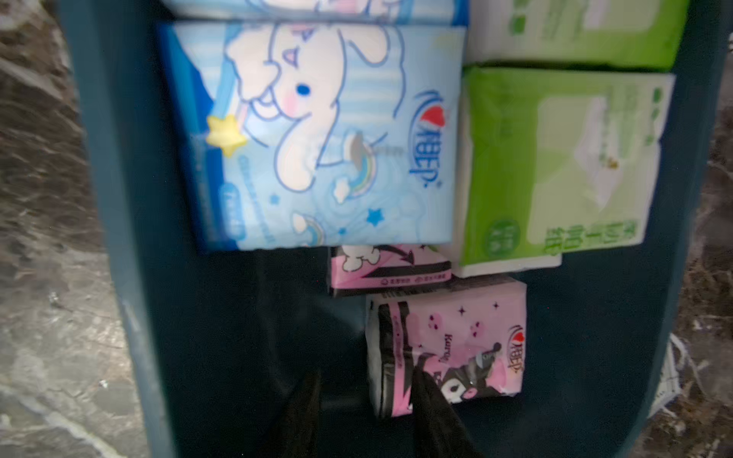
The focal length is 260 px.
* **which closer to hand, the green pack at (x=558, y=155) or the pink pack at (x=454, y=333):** the pink pack
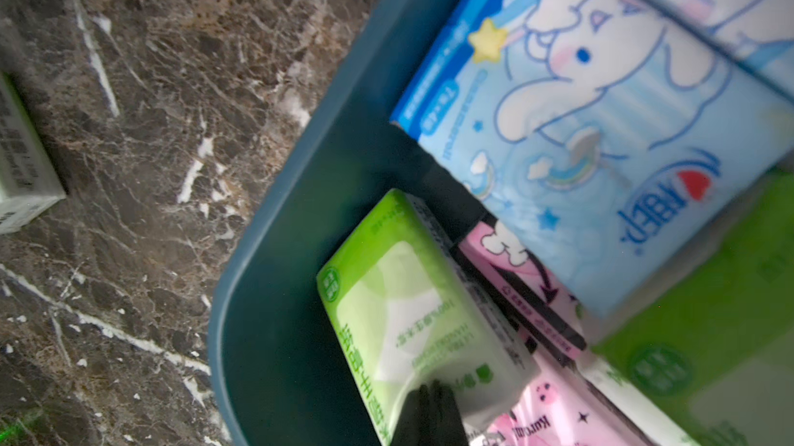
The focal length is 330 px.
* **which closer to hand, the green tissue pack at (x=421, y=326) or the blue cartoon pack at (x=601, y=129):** the green tissue pack
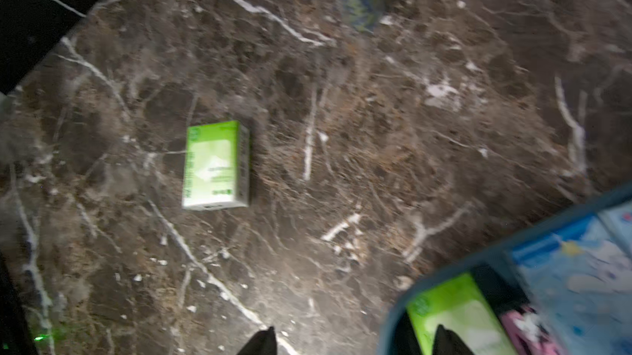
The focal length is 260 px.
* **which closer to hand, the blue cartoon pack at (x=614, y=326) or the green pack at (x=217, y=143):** the blue cartoon pack
